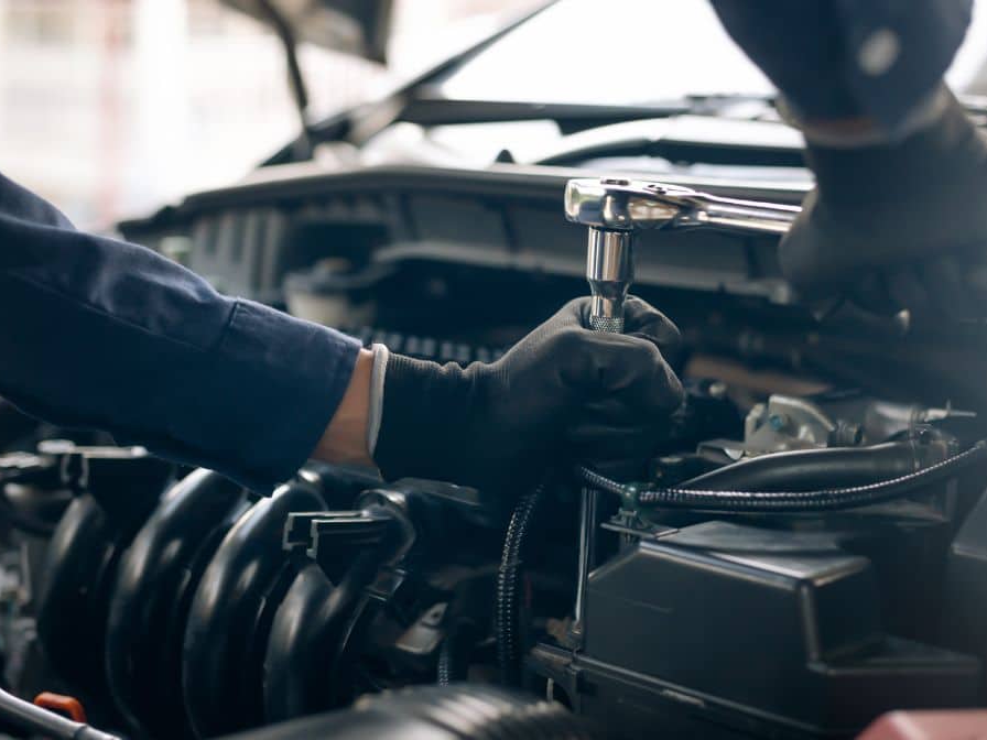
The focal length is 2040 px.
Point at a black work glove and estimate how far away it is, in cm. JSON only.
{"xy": [531, 403], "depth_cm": 110.1}
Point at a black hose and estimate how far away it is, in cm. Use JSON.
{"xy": [817, 496], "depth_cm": 103.2}
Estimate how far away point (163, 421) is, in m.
1.12
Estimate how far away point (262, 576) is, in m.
1.18
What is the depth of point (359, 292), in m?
1.47
